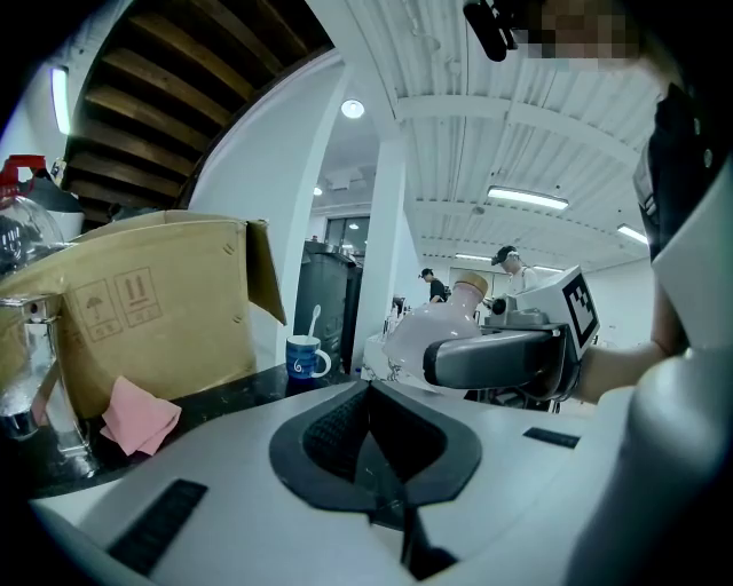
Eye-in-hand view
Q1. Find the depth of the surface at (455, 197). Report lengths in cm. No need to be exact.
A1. 254 cm

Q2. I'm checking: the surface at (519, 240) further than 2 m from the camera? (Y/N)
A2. Y

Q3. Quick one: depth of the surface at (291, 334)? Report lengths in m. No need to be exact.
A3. 0.71 m

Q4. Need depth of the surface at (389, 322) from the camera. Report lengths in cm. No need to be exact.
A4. 119 cm

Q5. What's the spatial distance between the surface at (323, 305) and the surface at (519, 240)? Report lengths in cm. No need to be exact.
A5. 482 cm

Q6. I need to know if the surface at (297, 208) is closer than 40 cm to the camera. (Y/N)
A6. N

